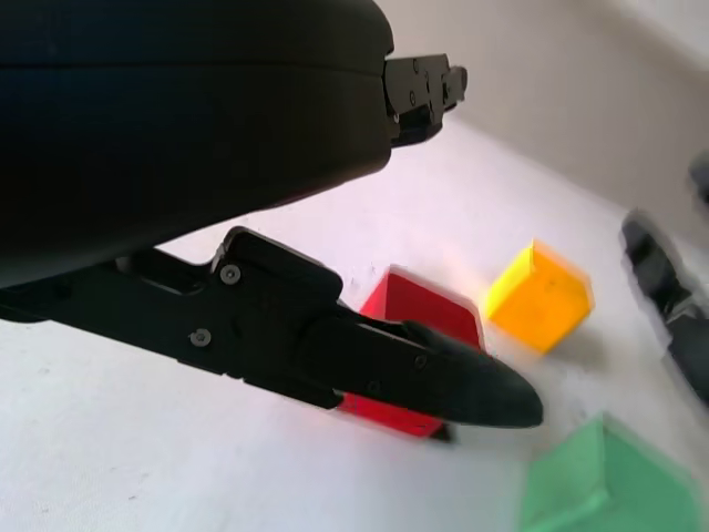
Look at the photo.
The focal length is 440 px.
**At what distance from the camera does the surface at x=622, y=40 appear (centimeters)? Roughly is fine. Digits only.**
40

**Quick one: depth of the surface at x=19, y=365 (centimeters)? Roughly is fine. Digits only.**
12

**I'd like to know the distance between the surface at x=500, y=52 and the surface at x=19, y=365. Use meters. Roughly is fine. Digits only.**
0.41

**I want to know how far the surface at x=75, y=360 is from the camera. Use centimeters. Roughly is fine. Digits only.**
13

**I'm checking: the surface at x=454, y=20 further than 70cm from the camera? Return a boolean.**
false

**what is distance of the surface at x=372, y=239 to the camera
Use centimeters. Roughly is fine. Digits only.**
21

